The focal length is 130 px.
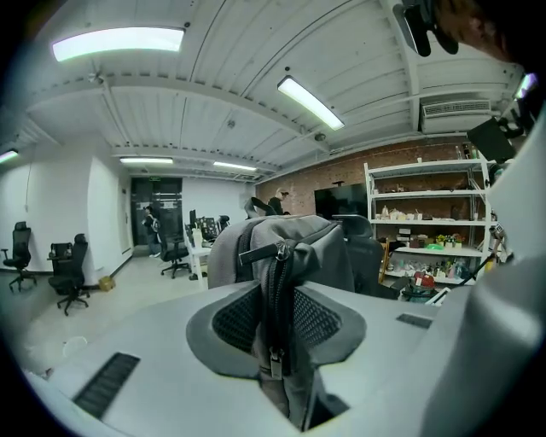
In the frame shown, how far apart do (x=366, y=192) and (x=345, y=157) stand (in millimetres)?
1206

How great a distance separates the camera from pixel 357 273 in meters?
0.860

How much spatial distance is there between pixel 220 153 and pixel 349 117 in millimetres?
3203

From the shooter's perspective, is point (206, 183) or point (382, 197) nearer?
point (382, 197)

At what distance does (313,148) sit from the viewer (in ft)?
10.758

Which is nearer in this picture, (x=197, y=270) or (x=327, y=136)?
(x=197, y=270)

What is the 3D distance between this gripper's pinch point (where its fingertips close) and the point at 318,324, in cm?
4.9

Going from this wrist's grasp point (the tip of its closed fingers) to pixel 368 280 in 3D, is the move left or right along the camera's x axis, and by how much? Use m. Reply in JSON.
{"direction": "right", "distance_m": 0.661}

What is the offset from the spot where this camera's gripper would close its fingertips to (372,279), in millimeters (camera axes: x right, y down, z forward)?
(665, 368, 605)

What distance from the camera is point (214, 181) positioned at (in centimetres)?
443.2

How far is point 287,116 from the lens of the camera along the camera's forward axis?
196.7 cm

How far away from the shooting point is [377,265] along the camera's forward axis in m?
0.657

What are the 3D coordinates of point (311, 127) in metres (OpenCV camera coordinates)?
(0.768, -1.882, 2.290)

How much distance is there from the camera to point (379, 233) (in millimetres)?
2285

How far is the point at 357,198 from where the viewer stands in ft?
7.563

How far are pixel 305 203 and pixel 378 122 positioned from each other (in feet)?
8.977

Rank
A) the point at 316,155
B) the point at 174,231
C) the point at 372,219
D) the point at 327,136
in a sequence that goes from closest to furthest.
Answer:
the point at 372,219 → the point at 327,136 → the point at 316,155 → the point at 174,231

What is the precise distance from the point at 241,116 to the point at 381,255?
2703 millimetres

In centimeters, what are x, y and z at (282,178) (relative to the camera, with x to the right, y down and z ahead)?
(29.8, -144.1, 454.9)

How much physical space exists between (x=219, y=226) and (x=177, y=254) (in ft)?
3.632

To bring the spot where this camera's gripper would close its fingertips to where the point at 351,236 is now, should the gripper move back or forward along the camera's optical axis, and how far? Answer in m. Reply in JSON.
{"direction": "forward", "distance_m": 0.700}

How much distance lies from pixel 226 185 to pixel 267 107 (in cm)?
349.5

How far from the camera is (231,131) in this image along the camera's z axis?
2.306 meters

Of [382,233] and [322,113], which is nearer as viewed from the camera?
[322,113]

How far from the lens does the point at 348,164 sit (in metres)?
2.760

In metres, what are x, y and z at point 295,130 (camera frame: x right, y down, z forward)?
(0.399, -1.681, 2.156)

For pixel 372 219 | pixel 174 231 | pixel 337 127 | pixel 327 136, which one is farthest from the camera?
pixel 174 231
